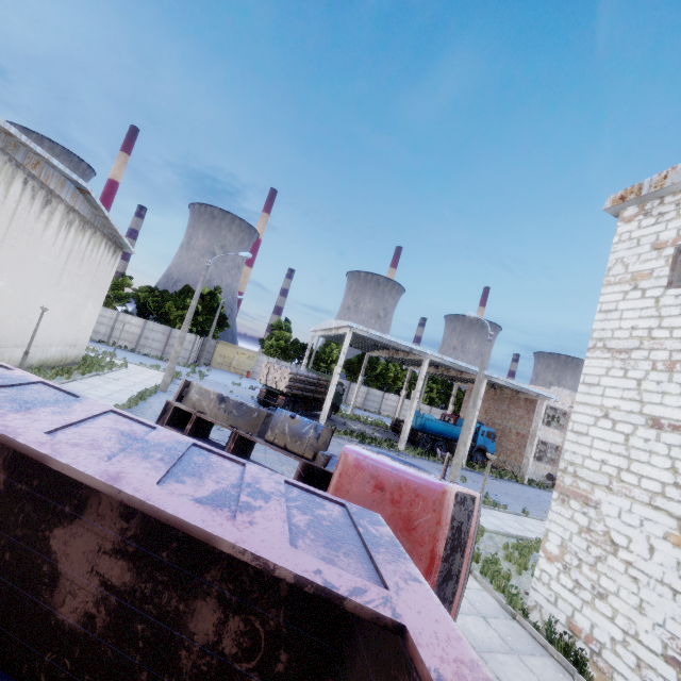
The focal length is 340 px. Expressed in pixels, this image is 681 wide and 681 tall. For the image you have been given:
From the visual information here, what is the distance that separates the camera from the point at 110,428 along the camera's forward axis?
3.47m

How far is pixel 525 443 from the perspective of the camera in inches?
1292

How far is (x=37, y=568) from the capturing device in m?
3.87

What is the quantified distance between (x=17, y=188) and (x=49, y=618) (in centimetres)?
1437

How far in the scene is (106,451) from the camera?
2904 millimetres

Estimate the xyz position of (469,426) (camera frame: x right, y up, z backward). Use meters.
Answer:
(6.80, -4.50, -17.91)

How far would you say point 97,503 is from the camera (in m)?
3.84

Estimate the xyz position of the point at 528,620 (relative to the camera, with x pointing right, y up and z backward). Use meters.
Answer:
(4.56, -6.81, -8.27)

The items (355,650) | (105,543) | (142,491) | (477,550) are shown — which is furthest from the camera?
(477,550)

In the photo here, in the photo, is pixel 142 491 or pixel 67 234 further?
pixel 67 234

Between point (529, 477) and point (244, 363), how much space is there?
37.3m

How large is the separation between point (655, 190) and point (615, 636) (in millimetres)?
10044

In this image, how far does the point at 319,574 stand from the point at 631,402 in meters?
8.85

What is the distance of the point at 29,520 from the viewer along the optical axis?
3988 mm

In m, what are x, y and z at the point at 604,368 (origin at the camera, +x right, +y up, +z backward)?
(6.64, -0.71, -8.55)

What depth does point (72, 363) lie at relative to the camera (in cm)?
2086

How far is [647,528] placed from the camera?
6801 mm

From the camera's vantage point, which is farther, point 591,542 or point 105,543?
point 591,542

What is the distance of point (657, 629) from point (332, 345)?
50728 millimetres

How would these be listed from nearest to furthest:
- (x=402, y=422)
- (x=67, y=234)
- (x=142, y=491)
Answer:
(x=142, y=491) < (x=67, y=234) < (x=402, y=422)

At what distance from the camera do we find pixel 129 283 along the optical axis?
39375mm

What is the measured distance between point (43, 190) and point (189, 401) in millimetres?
11210
